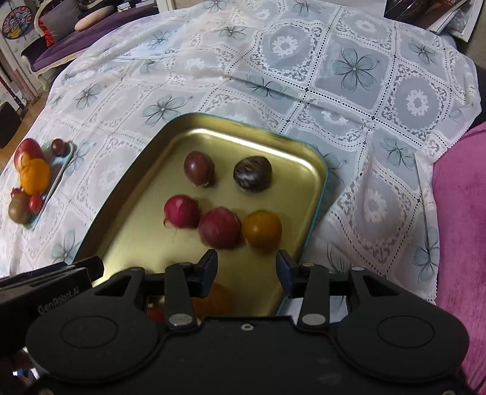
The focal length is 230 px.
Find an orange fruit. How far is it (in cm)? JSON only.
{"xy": [262, 227], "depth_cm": 19.6}
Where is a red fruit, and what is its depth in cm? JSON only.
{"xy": [220, 228], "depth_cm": 19.7}
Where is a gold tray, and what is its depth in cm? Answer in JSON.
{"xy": [127, 233], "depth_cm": 23.3}
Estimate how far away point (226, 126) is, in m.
0.266
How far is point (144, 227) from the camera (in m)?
0.236
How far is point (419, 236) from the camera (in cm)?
23.9
